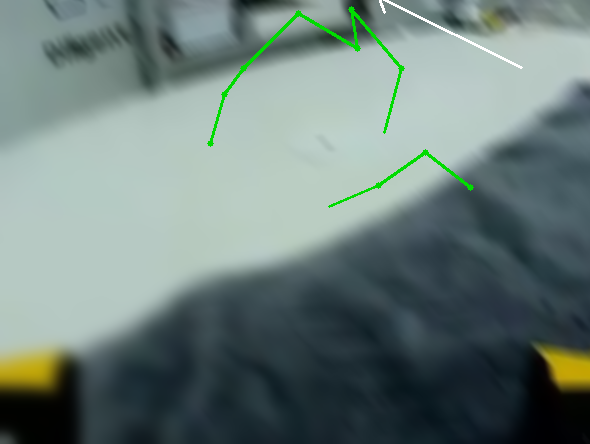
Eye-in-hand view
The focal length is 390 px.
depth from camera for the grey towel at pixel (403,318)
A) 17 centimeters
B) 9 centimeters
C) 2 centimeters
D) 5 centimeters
A) 17 centimeters
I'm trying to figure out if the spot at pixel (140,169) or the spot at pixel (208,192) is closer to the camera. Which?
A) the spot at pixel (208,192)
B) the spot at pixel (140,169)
A) the spot at pixel (208,192)
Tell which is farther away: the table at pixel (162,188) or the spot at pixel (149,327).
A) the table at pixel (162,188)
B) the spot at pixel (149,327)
A) the table at pixel (162,188)
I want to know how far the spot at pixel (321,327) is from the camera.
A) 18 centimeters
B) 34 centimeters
A) 18 centimeters
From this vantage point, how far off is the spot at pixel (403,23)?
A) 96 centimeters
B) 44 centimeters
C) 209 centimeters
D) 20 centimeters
C) 209 centimeters
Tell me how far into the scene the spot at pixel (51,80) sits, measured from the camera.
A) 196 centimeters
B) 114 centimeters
A) 196 centimeters
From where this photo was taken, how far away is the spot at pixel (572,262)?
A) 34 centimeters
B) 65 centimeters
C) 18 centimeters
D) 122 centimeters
C) 18 centimeters
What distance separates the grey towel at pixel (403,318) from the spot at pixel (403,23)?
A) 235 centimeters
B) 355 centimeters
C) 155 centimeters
A) 235 centimeters
